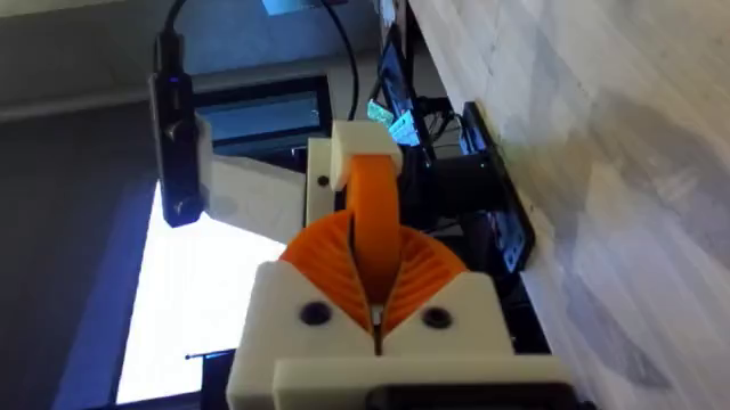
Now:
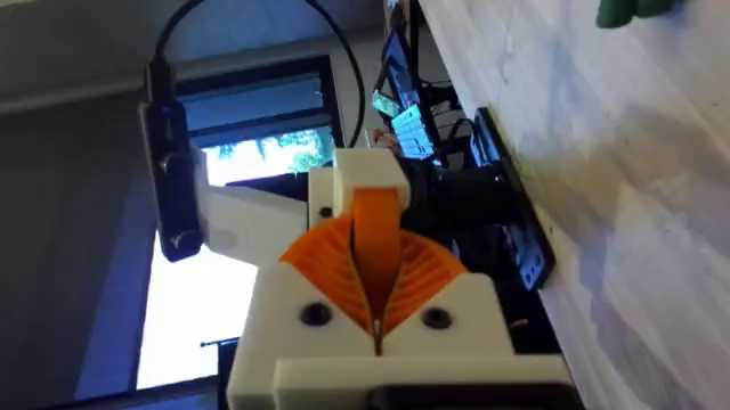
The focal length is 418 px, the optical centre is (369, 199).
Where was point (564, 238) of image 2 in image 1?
[543, 217]
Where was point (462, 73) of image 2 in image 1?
[451, 71]
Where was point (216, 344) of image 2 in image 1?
[201, 357]
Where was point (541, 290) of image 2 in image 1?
[522, 272]
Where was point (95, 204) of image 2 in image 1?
[85, 213]
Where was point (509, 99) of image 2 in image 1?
[494, 90]
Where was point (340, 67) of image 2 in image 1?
[337, 85]
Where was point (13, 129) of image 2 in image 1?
[7, 136]
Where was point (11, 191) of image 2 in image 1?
[1, 198]
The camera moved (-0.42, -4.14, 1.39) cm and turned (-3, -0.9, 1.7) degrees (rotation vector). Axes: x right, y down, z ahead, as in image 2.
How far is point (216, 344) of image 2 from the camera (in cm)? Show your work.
In image 1: (201, 357)
Lens distortion: small
Without the rotation = (201, 357) rotated by (3, 0.9, -1.7) degrees = (216, 336)
Parallax in y = 336 - 344 = -8 px, too small to triangulate
Estimated depth: about 303.4 cm
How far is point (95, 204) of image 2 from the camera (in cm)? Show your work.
In image 1: (85, 213)
Lens distortion: small
Without the rotation = (85, 213) rotated by (3, 0.9, -1.7) degrees = (95, 199)
Parallax in y = 199 - 204 = -5 px, too small to triangulate
Estimated depth: about 376.4 cm
